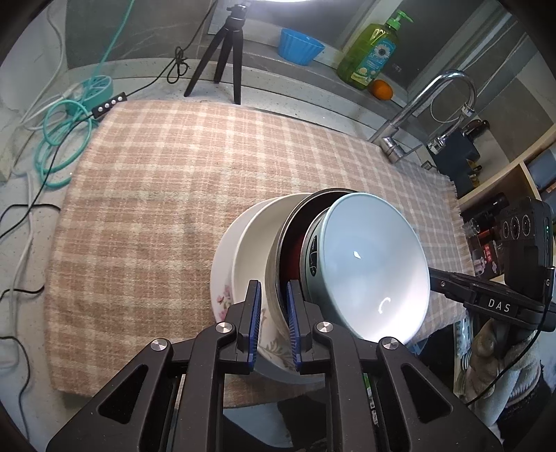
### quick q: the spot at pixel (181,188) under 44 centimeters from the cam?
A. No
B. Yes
B. Yes

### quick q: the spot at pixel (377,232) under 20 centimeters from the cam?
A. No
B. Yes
B. Yes

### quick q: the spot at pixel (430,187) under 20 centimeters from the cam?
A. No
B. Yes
A. No

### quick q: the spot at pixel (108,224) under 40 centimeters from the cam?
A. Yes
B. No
A. Yes

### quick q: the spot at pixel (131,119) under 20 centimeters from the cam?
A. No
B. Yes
A. No

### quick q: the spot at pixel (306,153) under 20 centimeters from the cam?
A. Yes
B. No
B. No

